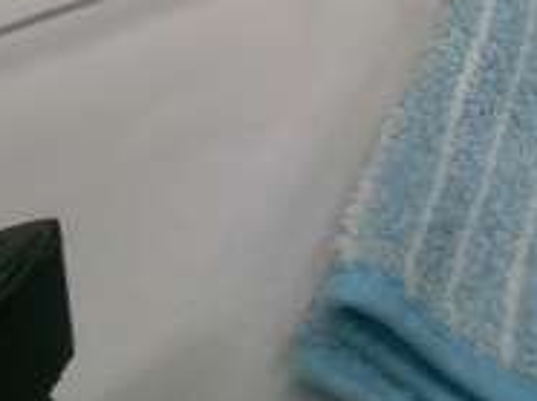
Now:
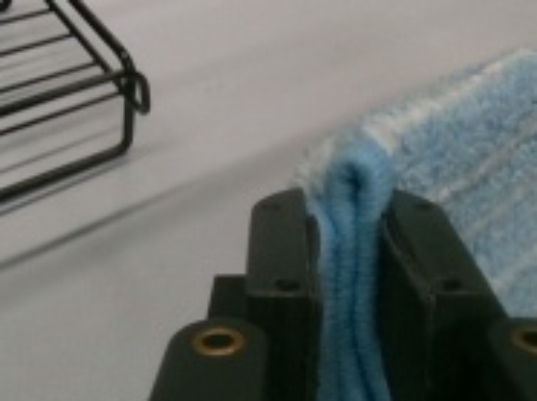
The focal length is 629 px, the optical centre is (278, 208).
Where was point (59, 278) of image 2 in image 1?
out of view
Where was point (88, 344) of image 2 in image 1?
[276, 38]
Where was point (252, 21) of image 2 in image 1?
out of view
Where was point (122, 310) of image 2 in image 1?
[303, 14]
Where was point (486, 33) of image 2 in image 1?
out of view
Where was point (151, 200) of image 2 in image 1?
out of view
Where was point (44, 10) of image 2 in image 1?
out of view
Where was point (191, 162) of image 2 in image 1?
out of view
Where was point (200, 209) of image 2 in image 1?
out of view
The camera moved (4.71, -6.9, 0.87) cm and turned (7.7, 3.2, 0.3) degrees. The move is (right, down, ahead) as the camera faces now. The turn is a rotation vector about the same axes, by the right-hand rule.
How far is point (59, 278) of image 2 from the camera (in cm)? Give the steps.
Same point in image 1: out of view, so can't triangulate
Depth ≈ 20.7 cm
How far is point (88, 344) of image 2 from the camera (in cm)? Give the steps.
Same point in image 1: (276, 38)
Lens distortion: small
Without the rotation = (276, 38) rotated by (-7.7, -3.2, -0.3) degrees = (241, 126)
Shift in y = 126 − 344 = -218 px
Pixels from centre = 126 − 208 = -82 px
Depth = (focal length × move down − pixels from centre × move ahead) ÷ shift = (629 × (-6.9) − (-82) × 0.87) ÷ (-218) = (-4340.1 − (-71.34)) ÷ (-218) = -4268.76 ÷ (-218) = 19.6 cm
